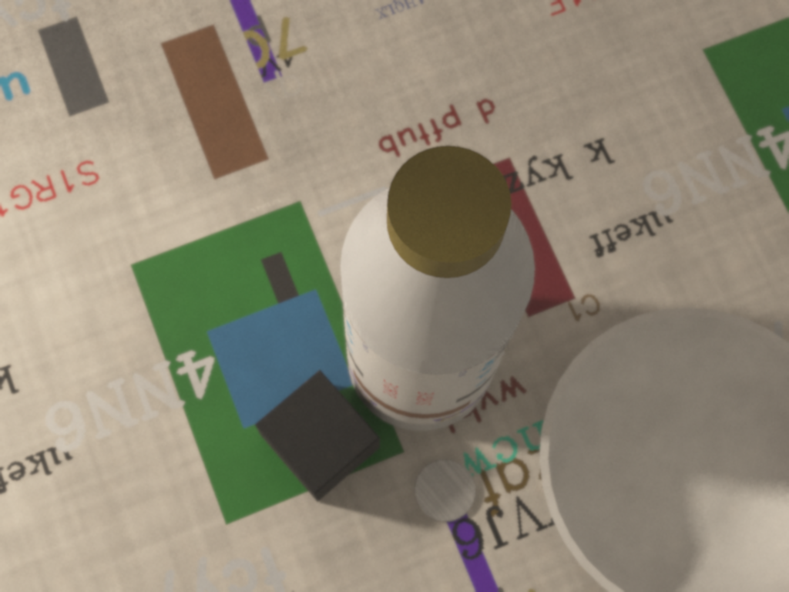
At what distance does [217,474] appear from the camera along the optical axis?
1.431ft

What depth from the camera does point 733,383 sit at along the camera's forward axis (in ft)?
1.438

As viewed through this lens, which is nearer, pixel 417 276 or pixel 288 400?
pixel 417 276

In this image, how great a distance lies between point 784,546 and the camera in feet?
1.370

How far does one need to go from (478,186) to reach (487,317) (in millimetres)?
45

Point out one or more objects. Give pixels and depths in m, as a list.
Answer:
- block [318,435]: 0.415 m
- bottle [434,287]: 0.304 m

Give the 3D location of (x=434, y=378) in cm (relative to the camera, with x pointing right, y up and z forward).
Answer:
(1.2, -2.4, 35.0)

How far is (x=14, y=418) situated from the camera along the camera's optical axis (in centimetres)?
44.0

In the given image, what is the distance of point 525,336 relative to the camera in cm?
45.3

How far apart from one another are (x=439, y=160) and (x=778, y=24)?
262 mm

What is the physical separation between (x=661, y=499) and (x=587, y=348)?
0.064 meters

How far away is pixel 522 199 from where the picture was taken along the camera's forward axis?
46.8cm

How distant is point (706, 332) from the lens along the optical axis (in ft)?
1.410

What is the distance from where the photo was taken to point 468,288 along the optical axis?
1.003 ft

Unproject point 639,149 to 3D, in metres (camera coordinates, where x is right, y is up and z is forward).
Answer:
(0.098, 0.059, 0.474)

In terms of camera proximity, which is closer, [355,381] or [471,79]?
[355,381]

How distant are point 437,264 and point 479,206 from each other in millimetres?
18

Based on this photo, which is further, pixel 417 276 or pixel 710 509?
pixel 710 509
